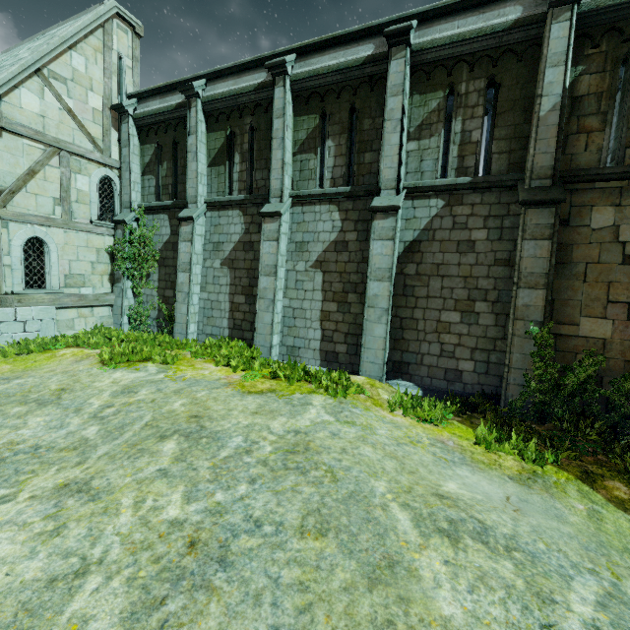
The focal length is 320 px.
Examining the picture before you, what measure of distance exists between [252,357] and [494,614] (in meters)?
7.62

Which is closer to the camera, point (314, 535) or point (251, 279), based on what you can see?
point (314, 535)

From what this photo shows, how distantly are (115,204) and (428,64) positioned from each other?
1280 centimetres

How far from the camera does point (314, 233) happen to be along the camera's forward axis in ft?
33.7

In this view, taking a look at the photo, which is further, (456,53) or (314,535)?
(456,53)

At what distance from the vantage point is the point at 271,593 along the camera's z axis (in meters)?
2.59

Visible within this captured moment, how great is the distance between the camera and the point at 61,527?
3166 millimetres

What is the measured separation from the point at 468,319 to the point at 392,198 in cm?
391

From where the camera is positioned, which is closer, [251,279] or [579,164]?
[579,164]

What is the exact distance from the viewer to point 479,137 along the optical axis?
325 inches

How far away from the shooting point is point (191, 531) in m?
3.18

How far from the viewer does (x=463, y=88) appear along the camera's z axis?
832cm

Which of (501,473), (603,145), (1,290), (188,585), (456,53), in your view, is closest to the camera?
(188,585)

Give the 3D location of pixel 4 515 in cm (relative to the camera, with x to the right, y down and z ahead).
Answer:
(-340, 219, 345)

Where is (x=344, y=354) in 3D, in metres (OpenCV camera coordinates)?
(0.90, 1.24, 9.80)

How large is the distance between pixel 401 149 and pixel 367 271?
11.3 feet

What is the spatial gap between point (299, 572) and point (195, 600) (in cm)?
86

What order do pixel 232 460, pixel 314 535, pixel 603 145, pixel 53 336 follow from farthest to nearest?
pixel 53 336, pixel 603 145, pixel 232 460, pixel 314 535

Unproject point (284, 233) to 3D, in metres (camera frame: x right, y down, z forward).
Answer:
(-1.00, -2.70, 10.47)

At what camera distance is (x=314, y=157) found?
10195 mm

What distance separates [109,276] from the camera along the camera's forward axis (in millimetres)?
13523

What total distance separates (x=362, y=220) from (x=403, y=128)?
263cm

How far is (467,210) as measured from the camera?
333 inches
